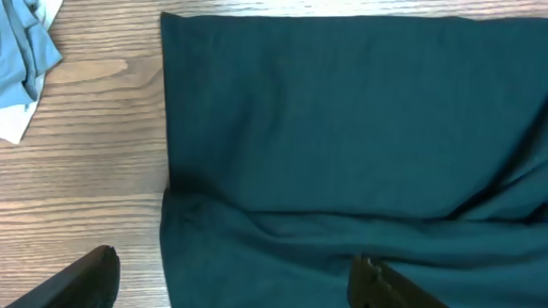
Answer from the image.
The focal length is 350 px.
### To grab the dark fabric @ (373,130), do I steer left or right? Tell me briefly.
I'm going with right.

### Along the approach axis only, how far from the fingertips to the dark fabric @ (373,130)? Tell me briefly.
Still 21.5 cm.

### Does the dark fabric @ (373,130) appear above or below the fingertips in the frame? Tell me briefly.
In the frame, the dark fabric @ (373,130) is above the fingertips.

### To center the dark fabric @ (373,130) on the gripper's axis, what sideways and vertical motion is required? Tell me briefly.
It's 12.4 cm right and 5.5 cm down.

